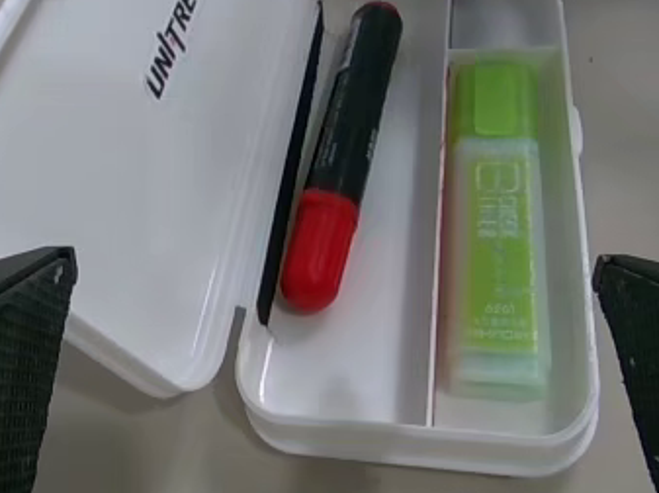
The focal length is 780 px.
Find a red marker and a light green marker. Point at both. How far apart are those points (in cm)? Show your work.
Red marker: at (337, 171), depth ~ 22.6 cm
Light green marker: at (497, 224), depth ~ 21.5 cm
Offset in the image plane ~ 4.7 cm
Depth offset = 22.6 - 21.5 = 1.1 cm
Distance = sqrt(offset in the image plane**2 + depth offset**2) = sqrt(4.7**2 + 1.1**2) = 4.8 cm
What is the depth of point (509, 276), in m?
0.206
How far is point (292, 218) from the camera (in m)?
0.233
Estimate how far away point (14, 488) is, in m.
0.079
